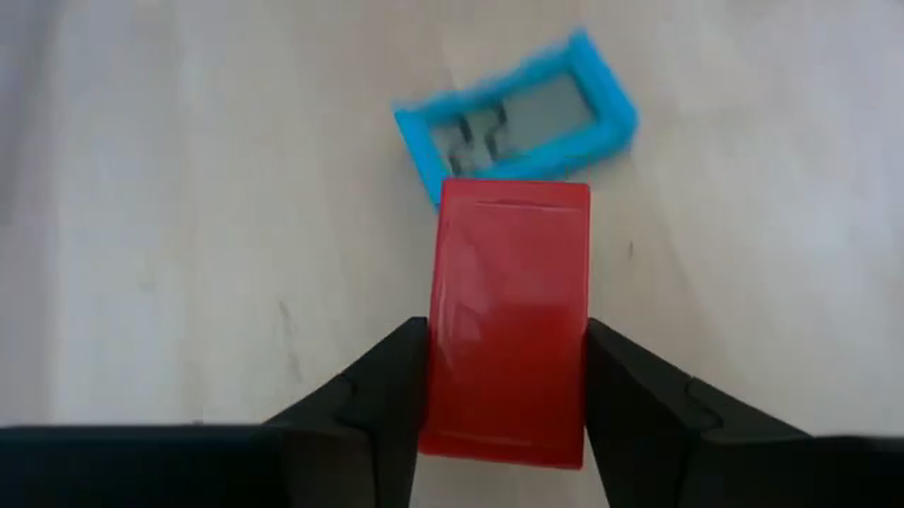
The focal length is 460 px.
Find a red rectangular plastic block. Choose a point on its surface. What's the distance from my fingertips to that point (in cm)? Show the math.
Where the fingertips would meet: at (498, 338), depth ~ 11.0 cm
Red rectangular plastic block: at (513, 239), depth ~ 10.2 cm
Ahead = object depth - fingertip depth = 10.2 - 11.0 = -0.8 cm
Right of the fingertips ~ 0.3 cm
Down from the fingertips ~ -2.3 cm
Straight-line distance = sqrt(ahead**2 + right**2 + down**2) = sqrt((-0.8)**2 + 0.3**2 + (-2.3)**2) = 2.5 cm
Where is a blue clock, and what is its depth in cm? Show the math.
Location: (544, 119)
Edge pixels: (418, 168), (618, 83)
Span in pixels = sqrt((618 - 418)**2 + (168 - 83)**2) = 217 px
Physical span ~ 6.1 cm
Depth = focal length * physical span / span in pixels = 460 * 6.1 / 217 = 12.9 cm
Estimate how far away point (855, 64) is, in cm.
14.0
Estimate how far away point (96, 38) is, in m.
0.17
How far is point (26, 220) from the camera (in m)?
0.15
